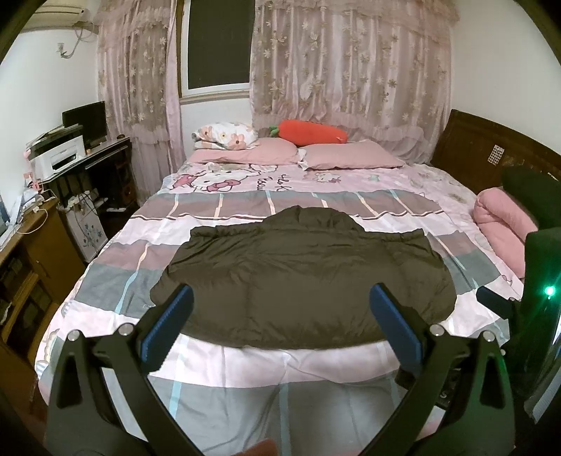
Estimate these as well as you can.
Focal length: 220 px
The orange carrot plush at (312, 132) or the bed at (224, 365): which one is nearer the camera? The bed.
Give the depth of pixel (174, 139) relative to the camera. 4.7 feet.
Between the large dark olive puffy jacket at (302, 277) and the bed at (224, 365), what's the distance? 0.7 feet.
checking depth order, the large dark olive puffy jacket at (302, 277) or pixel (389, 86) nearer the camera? The large dark olive puffy jacket at (302, 277).
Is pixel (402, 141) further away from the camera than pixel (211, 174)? Yes.
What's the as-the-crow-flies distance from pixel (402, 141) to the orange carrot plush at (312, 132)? 2.5 feet.
